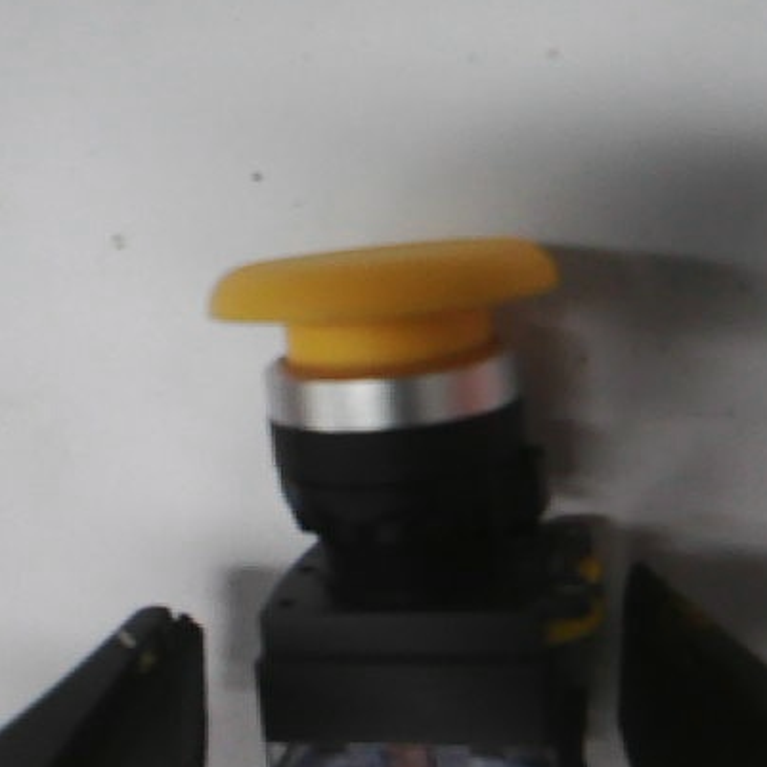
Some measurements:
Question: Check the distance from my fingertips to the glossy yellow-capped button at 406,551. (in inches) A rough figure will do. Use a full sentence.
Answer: From the end effector fingertips to the glossy yellow-capped button at 406,551 it is 1 inch.

